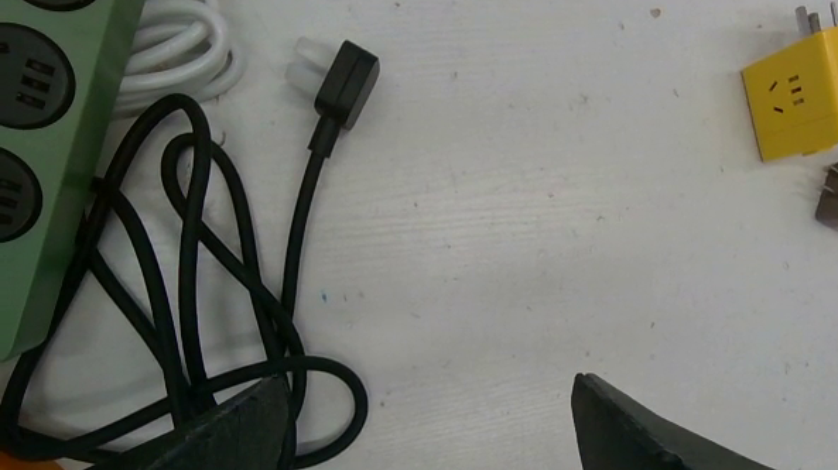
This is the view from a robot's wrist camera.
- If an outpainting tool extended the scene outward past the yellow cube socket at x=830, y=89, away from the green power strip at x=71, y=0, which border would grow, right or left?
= right
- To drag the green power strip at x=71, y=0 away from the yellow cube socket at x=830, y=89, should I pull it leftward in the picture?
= yes
